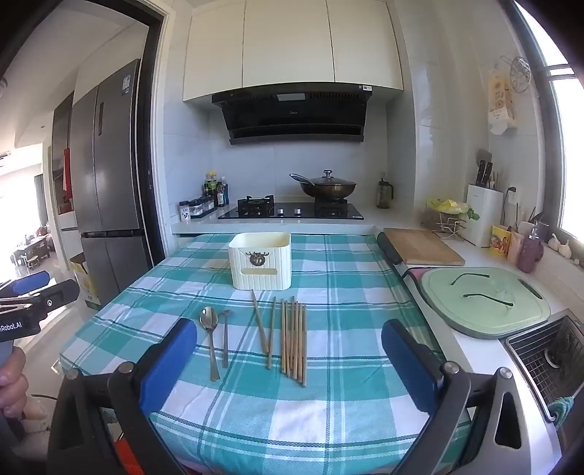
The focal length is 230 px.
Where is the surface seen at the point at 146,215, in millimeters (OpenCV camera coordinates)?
(-743, -195, 1001)

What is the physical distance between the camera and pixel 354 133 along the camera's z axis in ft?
4.009

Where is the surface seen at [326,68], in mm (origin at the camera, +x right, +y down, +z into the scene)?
(196, -955, 861)

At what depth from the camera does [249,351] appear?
38.9cm

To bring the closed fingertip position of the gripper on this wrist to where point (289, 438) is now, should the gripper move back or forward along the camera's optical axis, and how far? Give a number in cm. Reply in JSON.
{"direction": "forward", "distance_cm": 9.3}

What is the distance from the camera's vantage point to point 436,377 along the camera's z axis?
6.0cm

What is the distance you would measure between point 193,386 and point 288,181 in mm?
1396

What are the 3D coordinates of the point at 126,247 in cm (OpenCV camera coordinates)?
(-98.3, -3.0, 111.1)

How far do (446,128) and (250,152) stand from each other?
1246 millimetres

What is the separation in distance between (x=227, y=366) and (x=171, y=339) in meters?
0.315

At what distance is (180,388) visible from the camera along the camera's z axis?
0.291m

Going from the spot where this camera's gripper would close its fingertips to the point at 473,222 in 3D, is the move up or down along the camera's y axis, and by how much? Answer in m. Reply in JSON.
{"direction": "up", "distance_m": 0.161}

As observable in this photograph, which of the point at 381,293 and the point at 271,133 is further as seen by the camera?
the point at 271,133

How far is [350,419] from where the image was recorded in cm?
24.5

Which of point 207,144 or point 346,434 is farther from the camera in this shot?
point 207,144

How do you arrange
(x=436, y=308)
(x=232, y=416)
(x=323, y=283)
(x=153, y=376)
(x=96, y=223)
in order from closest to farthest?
(x=153, y=376) < (x=232, y=416) < (x=436, y=308) < (x=323, y=283) < (x=96, y=223)

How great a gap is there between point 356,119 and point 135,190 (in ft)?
4.331

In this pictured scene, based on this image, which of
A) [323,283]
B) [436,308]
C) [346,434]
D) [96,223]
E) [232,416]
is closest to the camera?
[346,434]

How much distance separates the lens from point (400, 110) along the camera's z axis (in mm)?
967

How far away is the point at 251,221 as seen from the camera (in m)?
1.063

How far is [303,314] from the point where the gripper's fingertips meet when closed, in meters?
0.379

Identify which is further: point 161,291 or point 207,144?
point 207,144

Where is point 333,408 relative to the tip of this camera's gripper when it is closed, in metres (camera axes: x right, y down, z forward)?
(0.065, 0.192, 0.138)

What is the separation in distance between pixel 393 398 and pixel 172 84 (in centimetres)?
152.0

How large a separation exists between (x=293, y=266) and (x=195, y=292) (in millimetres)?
317

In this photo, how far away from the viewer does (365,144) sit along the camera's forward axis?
1324mm

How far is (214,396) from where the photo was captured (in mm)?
286
